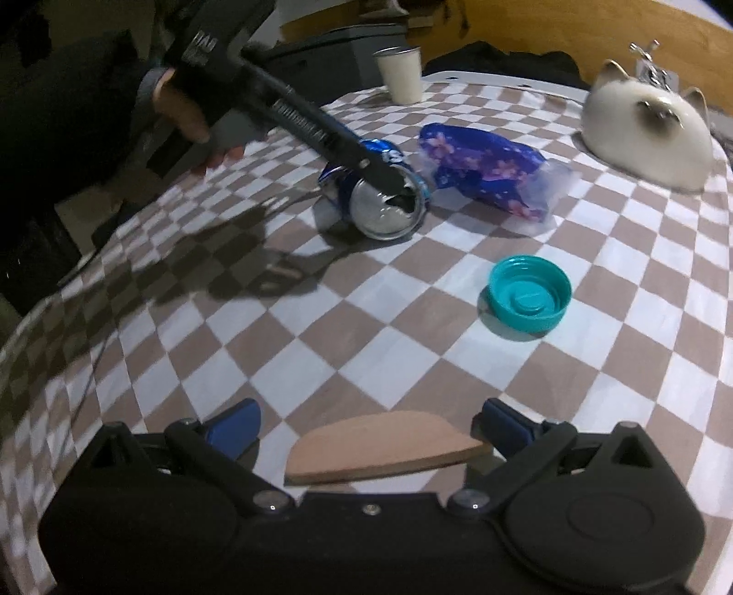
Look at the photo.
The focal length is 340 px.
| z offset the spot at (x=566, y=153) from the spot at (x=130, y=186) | 12 cm |
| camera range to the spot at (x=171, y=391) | 19 cm |
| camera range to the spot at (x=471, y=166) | 23 cm |
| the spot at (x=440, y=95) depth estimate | 49 cm |
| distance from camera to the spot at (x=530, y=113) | 39 cm |
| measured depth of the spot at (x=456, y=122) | 39 cm |
